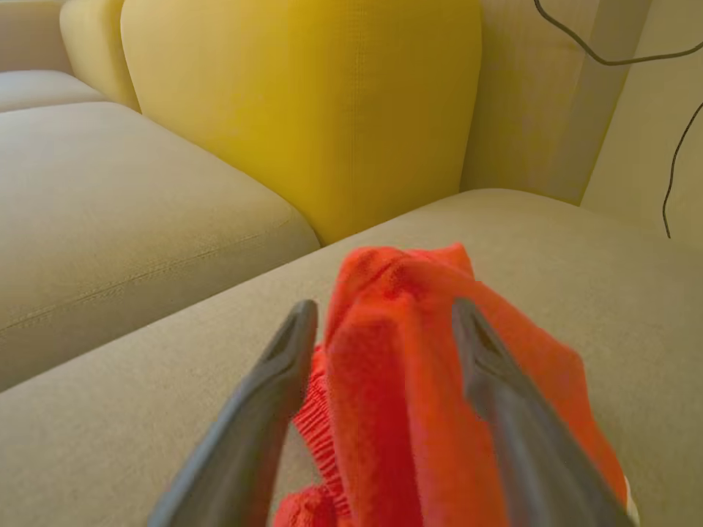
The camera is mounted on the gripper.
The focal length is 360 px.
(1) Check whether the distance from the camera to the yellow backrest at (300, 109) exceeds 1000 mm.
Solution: No
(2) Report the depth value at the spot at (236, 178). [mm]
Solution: The spot at (236, 178) sits about 653 mm away.
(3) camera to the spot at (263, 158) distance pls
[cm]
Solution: Depth: 67.7 cm.
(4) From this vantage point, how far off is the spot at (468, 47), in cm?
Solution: Maybe 56.5 cm.
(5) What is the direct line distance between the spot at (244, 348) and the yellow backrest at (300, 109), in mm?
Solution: It comes to 400 mm.
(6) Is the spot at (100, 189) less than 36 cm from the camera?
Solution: No
